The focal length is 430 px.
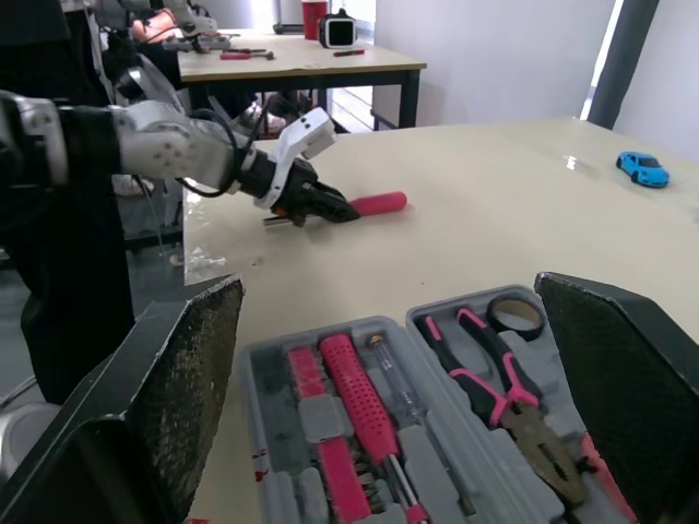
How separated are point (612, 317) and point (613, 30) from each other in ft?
3.22

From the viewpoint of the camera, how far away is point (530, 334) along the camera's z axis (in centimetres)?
31.3

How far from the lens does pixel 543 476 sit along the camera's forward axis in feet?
0.75

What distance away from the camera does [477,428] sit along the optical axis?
252 mm

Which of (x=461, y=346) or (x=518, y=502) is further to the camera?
(x=461, y=346)

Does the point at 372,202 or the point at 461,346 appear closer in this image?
the point at 461,346

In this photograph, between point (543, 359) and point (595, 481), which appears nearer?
point (595, 481)

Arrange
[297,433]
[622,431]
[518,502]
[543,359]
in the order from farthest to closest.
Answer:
[543,359] > [297,433] > [518,502] > [622,431]

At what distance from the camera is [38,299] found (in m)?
0.79

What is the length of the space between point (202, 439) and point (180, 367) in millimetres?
16

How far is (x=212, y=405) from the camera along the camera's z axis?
80 mm

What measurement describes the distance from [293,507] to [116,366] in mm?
192

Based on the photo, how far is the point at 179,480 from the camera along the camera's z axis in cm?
6.6

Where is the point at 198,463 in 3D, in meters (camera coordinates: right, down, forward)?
(-0.026, 0.034, 0.072)

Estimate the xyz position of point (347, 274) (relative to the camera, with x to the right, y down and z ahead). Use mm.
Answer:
(-1, 11, 409)

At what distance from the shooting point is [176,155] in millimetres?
378

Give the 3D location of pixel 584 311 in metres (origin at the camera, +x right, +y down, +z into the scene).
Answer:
(0.046, 0.009, 0.082)

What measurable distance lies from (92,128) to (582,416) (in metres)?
0.39

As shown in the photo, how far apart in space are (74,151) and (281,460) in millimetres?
289

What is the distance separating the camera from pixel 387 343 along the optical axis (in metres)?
0.31

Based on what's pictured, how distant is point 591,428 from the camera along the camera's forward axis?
0.08m

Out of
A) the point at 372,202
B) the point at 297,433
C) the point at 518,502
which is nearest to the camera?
the point at 518,502

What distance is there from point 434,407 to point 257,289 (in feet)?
0.65
